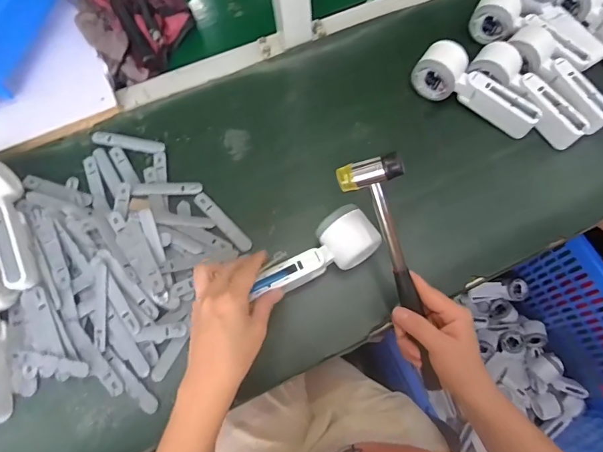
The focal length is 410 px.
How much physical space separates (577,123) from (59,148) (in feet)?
2.176

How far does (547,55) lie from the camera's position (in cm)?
53.4

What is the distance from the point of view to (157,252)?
1.553 feet

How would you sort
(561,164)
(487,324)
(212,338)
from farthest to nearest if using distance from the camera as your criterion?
(487,324), (561,164), (212,338)

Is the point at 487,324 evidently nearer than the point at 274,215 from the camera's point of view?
No

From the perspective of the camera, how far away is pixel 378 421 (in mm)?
534

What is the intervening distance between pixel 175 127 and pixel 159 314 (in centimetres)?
24.7

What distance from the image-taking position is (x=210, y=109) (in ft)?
1.838

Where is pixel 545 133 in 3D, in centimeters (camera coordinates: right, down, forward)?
(32.0, -12.1, 51.7)

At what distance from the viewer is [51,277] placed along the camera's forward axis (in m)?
0.466

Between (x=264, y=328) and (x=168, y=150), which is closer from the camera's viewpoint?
(x=264, y=328)

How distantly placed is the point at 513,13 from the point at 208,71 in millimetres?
438

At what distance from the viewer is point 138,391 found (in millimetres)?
437

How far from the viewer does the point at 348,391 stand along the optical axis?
23.11 inches

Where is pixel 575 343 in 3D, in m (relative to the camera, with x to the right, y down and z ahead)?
(0.684, 0.292, 0.974)

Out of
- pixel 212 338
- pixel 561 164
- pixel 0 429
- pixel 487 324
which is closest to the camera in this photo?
pixel 212 338

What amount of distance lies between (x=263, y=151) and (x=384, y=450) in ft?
1.212

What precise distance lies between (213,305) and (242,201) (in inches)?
6.67

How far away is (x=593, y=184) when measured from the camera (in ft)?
1.750

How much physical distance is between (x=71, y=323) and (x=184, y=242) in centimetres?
14.5

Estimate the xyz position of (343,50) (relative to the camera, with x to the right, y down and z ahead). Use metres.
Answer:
(0.061, -0.250, 0.579)

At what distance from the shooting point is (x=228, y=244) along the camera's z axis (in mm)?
492

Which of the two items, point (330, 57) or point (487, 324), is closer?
point (330, 57)
